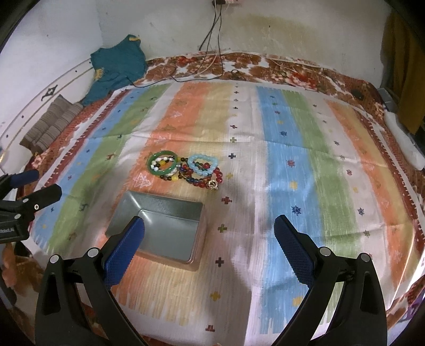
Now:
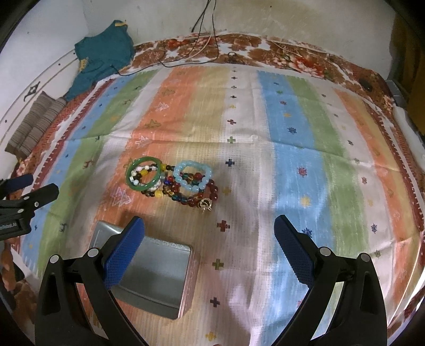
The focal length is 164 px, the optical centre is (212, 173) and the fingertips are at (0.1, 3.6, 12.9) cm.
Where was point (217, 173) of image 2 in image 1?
[221, 163]
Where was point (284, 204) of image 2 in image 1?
[276, 187]
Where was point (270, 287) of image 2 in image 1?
[267, 250]
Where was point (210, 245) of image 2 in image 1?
[216, 214]
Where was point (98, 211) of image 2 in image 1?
[122, 190]
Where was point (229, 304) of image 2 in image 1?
[232, 261]
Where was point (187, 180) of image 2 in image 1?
[198, 166]
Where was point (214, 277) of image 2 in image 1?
[219, 238]
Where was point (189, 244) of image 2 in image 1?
[199, 213]
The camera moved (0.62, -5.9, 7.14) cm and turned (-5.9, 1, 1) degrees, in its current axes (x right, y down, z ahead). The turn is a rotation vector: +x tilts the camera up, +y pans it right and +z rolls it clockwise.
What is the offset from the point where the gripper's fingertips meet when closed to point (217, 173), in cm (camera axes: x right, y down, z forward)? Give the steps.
Same point in image 1: (221, 163)
Lens distortion: small
With the camera's turn undone = (221, 163) rotated by (5.9, -1, -1) degrees = (218, 146)
Shift in y = 146 - 173 = -27 px
Pixels from centre = 146 - 173 = -27 px
Depth = (focal length * move down - pixels from centre * move ahead) / shift = (164 * (-5.9) - (-27) * 7.14) / (-27) = (-967.6 - (-192.78)) / (-27) = -774.82 / (-27) = 28.7 cm
Right of the camera = (x - centre x) * depth / focal length = (217 - 212) * 28.7 / 164 = 0.9 cm
Down from the camera = (y - centre y) * depth / focal length = (173 - 173) * 28.7 / 164 = 0.0 cm
Offset = (right, down, depth) - fingertips = (0.9, 0.0, 28.7) - (0.1, 3.6, 12.9) = (0.8, -3.6, 15.8) cm
If I closed now, would that point be between the fingertips? no
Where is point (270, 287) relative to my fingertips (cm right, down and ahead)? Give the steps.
Same point in image 1: (267, 250)
Lens distortion: too large to triangulate
Depth ≈ 17.4 cm
Right of the camera ≈ 8.0 cm
Down from the camera ≈ 15.5 cm
Offset = (right, down, depth) - fingertips = (8.0, 15.5, 17.4) - (0.1, 3.6, 12.9) = (7.9, 11.9, 4.5) cm
If I closed now, would that point be between the fingertips? no
